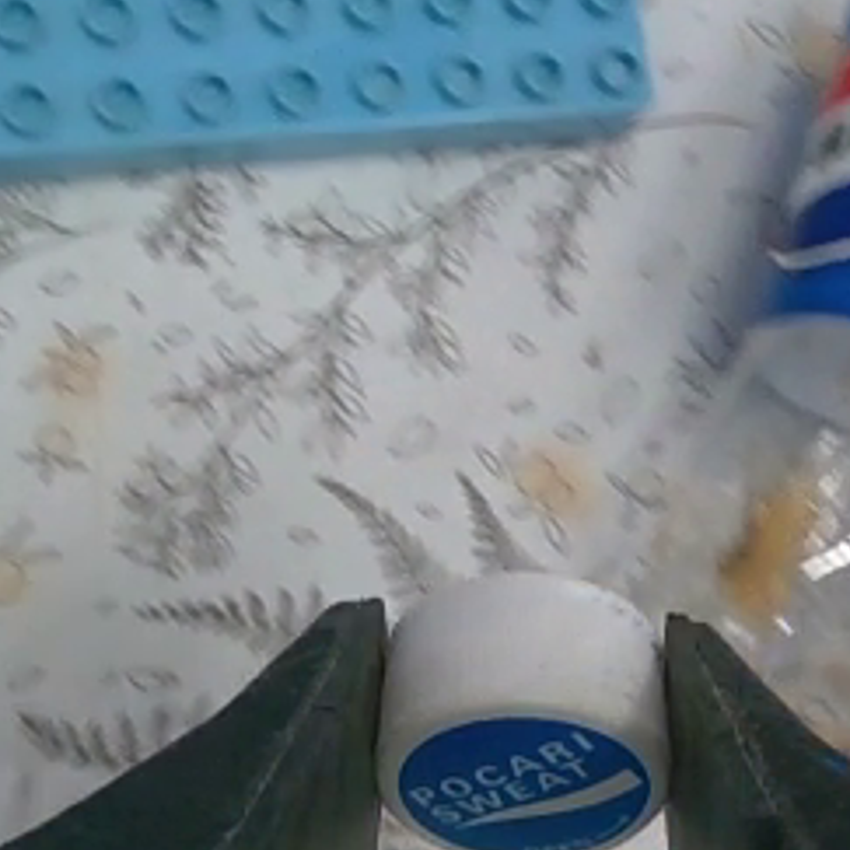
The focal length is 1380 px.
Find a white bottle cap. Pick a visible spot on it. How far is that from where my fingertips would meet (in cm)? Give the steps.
Where the fingertips would meet: at (526, 648), depth: about 14.9 cm
White bottle cap: at (522, 715), depth: about 12.6 cm
Ahead = object depth - fingertip depth = 12.6 - 14.9 = -2.3 cm
Right of the fingertips: about 0.0 cm
Down from the fingertips: about 0.3 cm
Total distance = sqrt(ahead^2 + right^2 + down^2) = sqrt((-2.3)^2 + 0.0^2 + 0.3^2) = 2.3 cm
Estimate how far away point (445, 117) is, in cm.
26.5
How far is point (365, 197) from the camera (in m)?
0.279
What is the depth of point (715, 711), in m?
0.113
